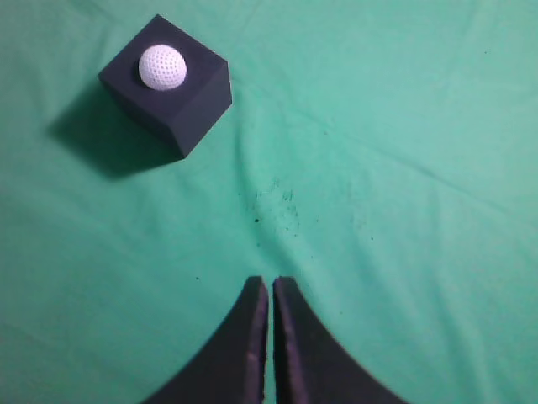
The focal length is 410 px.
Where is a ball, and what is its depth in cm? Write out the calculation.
Position in the image: (160, 66)
Endpoints: (139, 67), (186, 67)
Apparent size = 186 − 139 = 47 px
Actual size ≈ 3.9 cm
Depth = focal length × actual size ÷ apparent size = 410 × 3.9 ÷ 47 = 34.0 cm
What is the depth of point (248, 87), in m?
0.447
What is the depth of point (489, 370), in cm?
37.6
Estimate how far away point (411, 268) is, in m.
0.400
